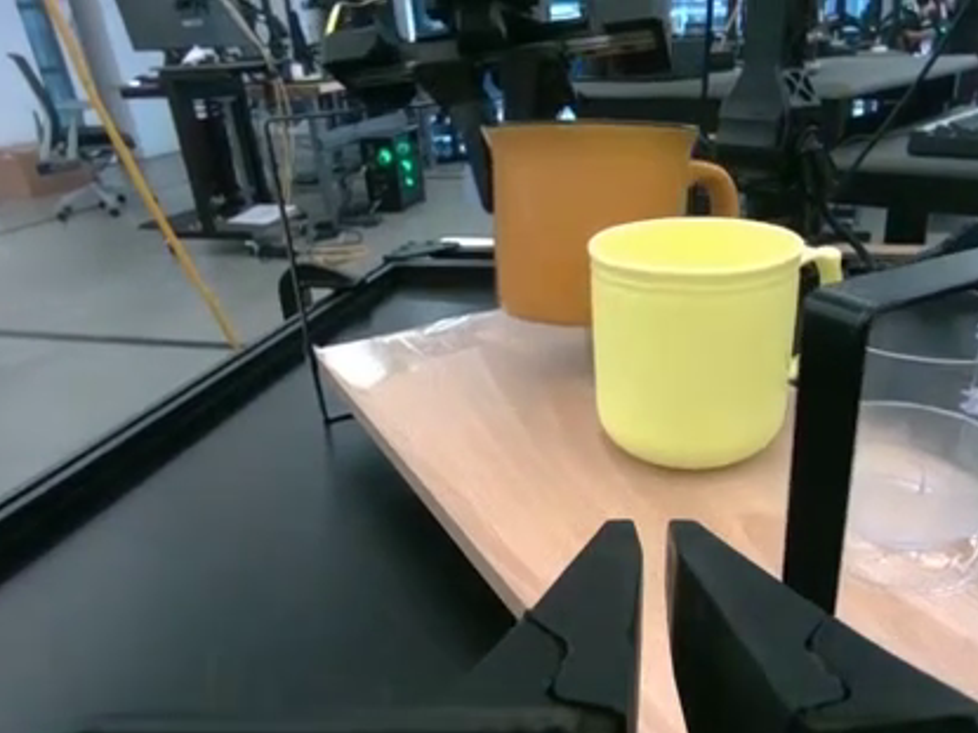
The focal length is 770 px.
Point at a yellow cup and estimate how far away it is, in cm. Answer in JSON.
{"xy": [696, 274], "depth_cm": 27.8}
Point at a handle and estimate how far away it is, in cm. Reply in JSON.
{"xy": [710, 175], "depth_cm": 38.8}
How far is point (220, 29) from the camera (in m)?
3.90
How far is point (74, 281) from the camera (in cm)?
390.0
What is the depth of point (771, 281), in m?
0.29
